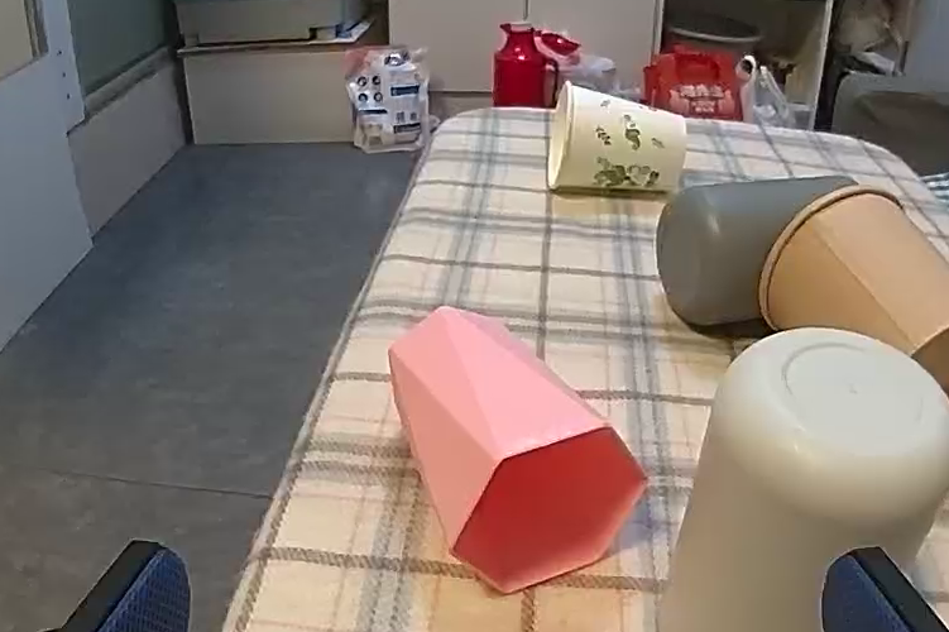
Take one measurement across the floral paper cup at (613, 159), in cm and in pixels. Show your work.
Physical span ≈ 6.3 cm
Edges: (609, 195), (622, 99)
Span in pixels = √((622 - 609)² + (195 - 99)²) = 97 px
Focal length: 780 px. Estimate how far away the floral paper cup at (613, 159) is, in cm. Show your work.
Depth = focal length × physical span / span in pixels = 780 × 6.3 / 97 = 50.7 cm
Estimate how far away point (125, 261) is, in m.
1.46
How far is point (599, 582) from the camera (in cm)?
25.5
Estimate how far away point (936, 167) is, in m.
1.07
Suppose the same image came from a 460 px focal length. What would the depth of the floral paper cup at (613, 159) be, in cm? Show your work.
Depth = focal length × physical span / span in pixels = 460 × 6.3 / 97 = 29.9 cm
